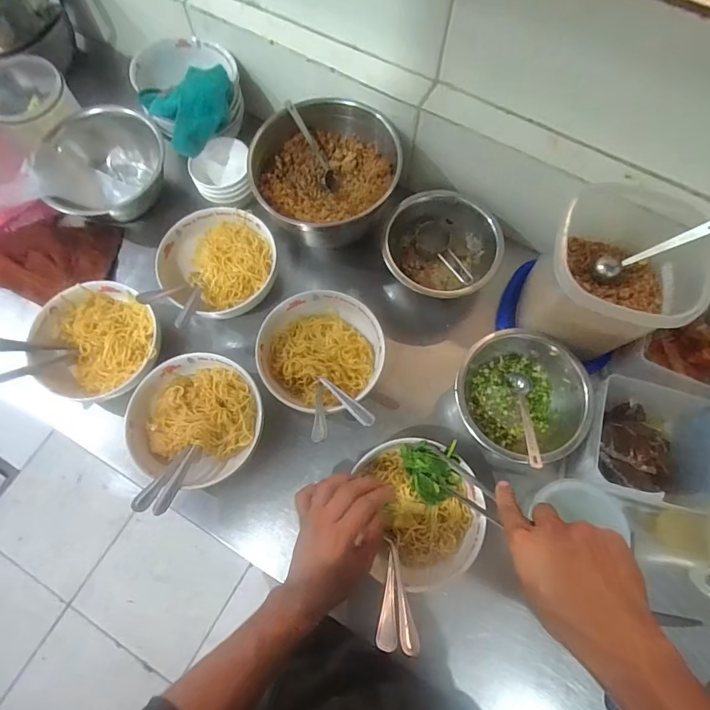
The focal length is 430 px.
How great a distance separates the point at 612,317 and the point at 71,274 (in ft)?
2.503

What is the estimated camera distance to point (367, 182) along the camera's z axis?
2.165ft

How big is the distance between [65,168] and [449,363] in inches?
26.22

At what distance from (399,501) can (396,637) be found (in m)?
0.142

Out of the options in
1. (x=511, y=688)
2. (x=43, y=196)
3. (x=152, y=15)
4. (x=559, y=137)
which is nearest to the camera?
(x=511, y=688)

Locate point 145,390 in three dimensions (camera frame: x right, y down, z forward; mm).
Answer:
(-273, 46, 563)

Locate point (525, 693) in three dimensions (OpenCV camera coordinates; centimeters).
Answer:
(20.4, 40.5, 51.8)

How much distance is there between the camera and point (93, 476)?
1524 millimetres

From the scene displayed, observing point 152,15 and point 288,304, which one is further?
point 152,15

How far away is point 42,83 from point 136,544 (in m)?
1.273

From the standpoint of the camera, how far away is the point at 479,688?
51.4 centimetres

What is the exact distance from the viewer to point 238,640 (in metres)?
0.400

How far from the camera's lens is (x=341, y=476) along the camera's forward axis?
0.482 meters

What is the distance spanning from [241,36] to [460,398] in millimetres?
614

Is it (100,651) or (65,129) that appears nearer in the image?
(65,129)

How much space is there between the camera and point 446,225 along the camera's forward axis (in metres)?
0.680

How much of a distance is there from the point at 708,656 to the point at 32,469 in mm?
1876

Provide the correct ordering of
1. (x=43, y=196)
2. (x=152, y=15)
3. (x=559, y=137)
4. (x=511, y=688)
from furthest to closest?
(x=152, y=15), (x=43, y=196), (x=559, y=137), (x=511, y=688)

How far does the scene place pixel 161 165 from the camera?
2.270ft

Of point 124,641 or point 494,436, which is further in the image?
point 124,641

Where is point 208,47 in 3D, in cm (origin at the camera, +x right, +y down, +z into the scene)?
(-23.0, -48.4, 68.0)

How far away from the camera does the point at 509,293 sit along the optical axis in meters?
0.656

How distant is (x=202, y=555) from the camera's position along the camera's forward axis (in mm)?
1395
